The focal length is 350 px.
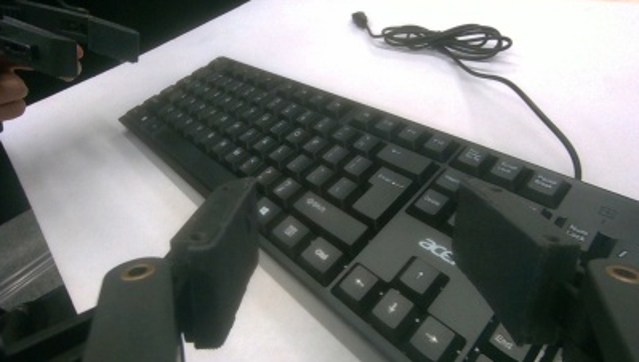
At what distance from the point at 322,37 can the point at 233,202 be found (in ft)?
1.23

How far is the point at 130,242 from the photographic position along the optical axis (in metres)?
0.23

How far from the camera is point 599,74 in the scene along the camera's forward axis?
25.4 cm

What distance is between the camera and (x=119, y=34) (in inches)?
10.59

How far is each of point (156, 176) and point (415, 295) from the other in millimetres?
224

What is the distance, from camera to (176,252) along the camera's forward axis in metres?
0.07

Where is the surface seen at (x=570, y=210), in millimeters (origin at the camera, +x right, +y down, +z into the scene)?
(116, 14, 158)

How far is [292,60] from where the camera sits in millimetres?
386

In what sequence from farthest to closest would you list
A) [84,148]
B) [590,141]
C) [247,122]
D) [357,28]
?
[357,28], [84,148], [247,122], [590,141]

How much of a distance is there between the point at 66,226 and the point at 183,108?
0.432 ft

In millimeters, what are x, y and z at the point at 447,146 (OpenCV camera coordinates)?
(75, -20, 203)

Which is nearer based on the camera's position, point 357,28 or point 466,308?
point 466,308

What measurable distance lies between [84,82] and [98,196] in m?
0.27

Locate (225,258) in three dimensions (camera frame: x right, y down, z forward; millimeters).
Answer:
(-20, 16, 73)

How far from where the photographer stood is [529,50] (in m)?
0.30

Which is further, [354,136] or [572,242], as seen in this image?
[354,136]

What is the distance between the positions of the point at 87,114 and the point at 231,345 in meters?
0.35

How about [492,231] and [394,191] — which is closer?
[492,231]

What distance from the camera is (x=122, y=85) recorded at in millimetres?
433

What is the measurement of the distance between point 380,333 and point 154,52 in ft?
1.65

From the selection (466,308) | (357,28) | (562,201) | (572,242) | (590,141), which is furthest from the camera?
(357,28)

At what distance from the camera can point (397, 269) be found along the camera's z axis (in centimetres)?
15.9

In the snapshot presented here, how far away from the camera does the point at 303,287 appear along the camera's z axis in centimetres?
18.3
